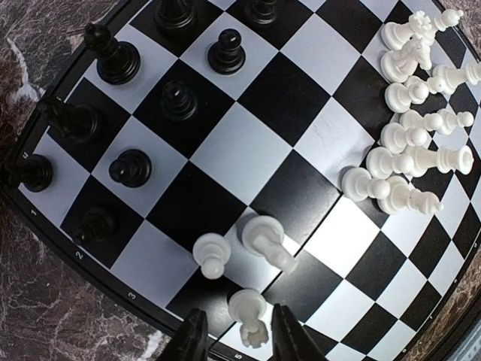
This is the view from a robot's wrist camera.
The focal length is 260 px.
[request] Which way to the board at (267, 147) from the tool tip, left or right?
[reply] right
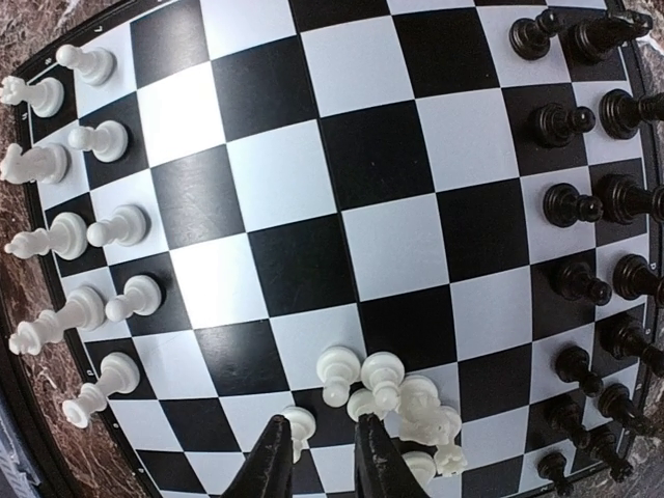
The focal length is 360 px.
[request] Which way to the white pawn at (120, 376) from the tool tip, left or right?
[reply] left
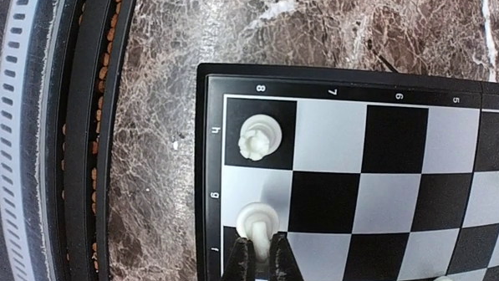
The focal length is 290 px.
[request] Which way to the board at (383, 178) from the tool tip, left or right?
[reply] right
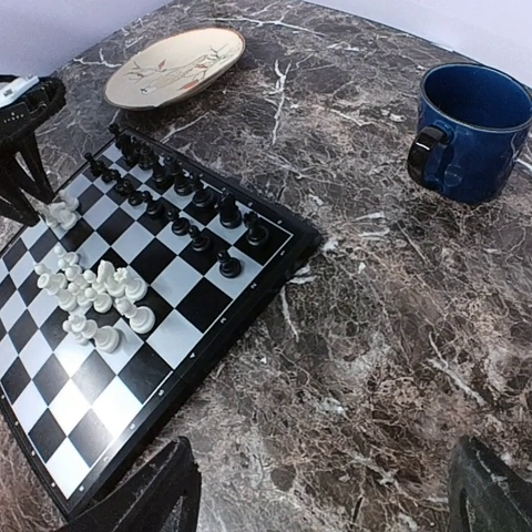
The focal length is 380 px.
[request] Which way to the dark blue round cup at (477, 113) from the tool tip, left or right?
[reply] right
